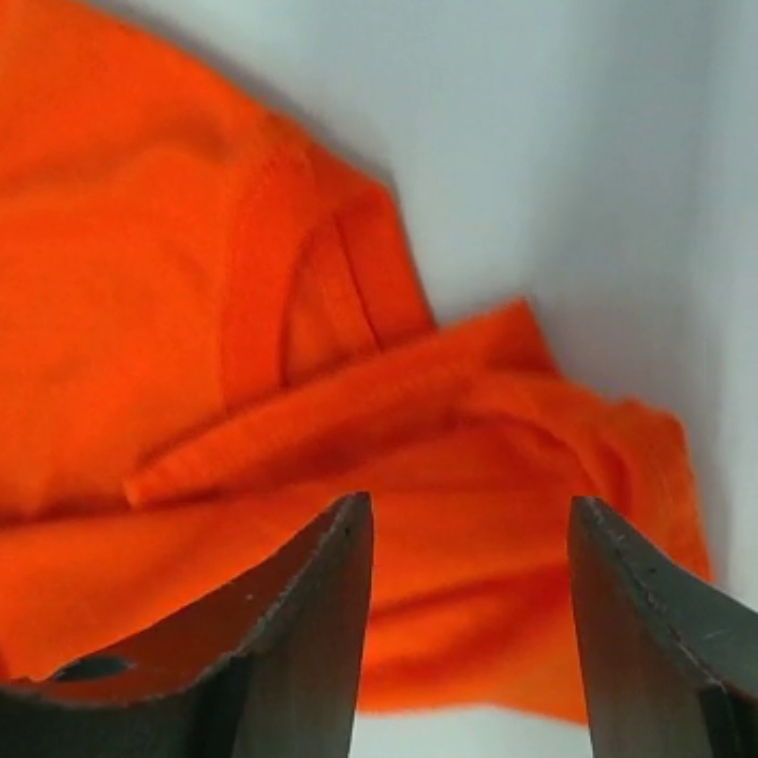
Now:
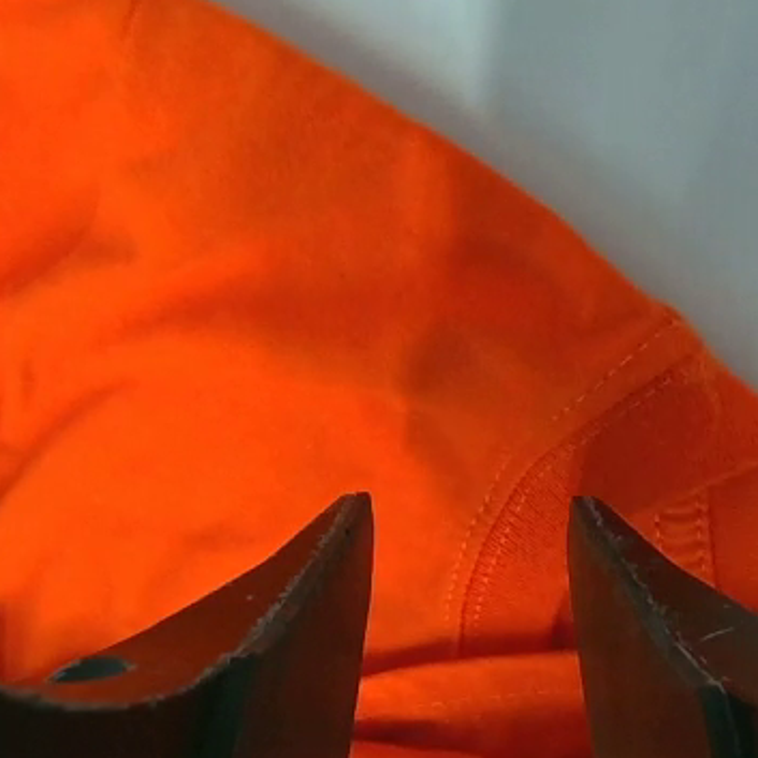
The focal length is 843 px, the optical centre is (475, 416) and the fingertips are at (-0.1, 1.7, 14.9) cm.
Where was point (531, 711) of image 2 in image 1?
[275, 449]
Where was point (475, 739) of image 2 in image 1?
[246, 486]
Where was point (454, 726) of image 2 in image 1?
[230, 478]
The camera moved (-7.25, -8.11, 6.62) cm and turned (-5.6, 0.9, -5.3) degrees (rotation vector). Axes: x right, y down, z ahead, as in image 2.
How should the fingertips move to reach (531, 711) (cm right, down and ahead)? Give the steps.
Match in image 1: (275, 449)
Lens distortion: small
Corrected for the turn = (275, 449) rotated by (5.6, -0.9, 5.3) degrees = (262, 347)
Disparity in y = 347 − 711 = -364 px
Pixels from centre = 347 − 416 = -69 px
Depth = (focal length × move down − pixels from centre × move ahead) ÷ disparity = (843 × (-8.11) − (-69) × 6.62) ÷ (-364) = (-6836.73 − (-456.78)) ÷ (-364) = -6379.95 ÷ (-364) = 17.5 cm
Right of the camera = (x − centre x) × depth ÷ focal length = (531 − 475) × 17.5 ÷ 843 = 1.2 cm
Down from the camera = (y − centre y) × depth ÷ focal length = (711 − 416) × 17.5 ÷ 843 = 6.1 cm
Offset = (right, down, depth) − fingertips = (1.2, 6.1, 17.5) − (-0.1, 1.7, 14.9) = (1.3, 4.4, 2.6) cm
Is that point where the fingertips would close? no
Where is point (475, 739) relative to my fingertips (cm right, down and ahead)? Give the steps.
Match in image 1: (246, 486)
Lens distortion: small
Corrected for the turn = (246, 486) rotated by (5.6, -0.9, 5.3) degrees = (231, 382)
Disparity in y = 382 − 739 = -357 px
Pixels from centre = 382 − 416 = -34 px
Depth = (focal length × move down − pixels from centre × move ahead) ÷ disparity = (843 × (-8.11) − (-34) × 6.62) ÷ (-357) = (-6836.73 − (-225.08)) ÷ (-357) = -6611.65 ÷ (-357) = 18.5 cm
Right of the camera = (x − centre x) × depth ÷ focal length = (475 − 475) × 18.5 ÷ 843 = 0.0 cm
Down from the camera = (y − centre y) × depth ÷ focal length = (739 − 416) × 18.5 ÷ 843 = 7.1 cm
Offset = (right, down, depth) − fingertips = (0.0, 7.1, 18.5) − (-0.1, 1.7, 14.9) = (0.1, 5.4, 3.6) cm
Is that point where the fingertips would close? no
